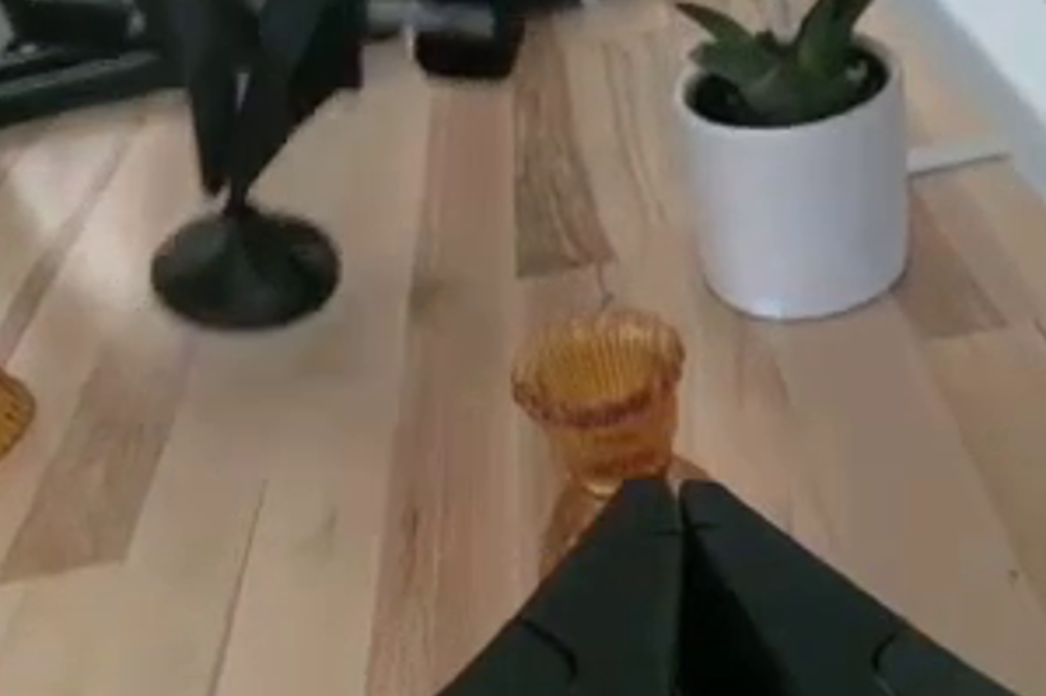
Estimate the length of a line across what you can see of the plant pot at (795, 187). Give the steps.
Real span ≈ 6.9 cm
Edge pixels: (694, 200), (905, 168)
Span in the image = sqrt((905 - 694)^2 + (200 - 168)^2) = 213 px
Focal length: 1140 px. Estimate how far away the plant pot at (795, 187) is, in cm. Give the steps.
Depth = focal length * real span / span in the image = 1140 * 6.9 / 213 = 36.9 cm
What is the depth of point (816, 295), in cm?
37.9
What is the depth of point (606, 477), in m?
0.253
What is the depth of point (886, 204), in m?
0.371
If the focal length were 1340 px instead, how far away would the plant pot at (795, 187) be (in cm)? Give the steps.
Depth = focal length * real span / span in the image = 1340 * 6.9 / 213 = 43.4 cm
